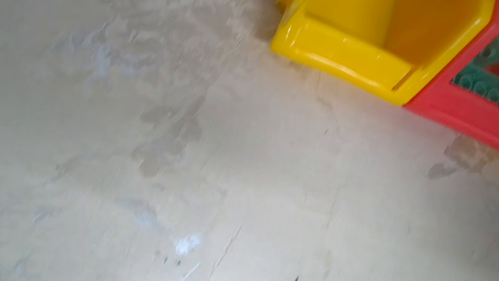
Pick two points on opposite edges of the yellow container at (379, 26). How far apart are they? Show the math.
Physical span ≈ 12.9 cm
Edge pixels: (280, 25), (486, 25)
Span in the image = 486 − 280 = 206 px
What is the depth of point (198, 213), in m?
0.204
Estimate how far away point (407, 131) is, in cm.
24.0
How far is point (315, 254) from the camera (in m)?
0.220
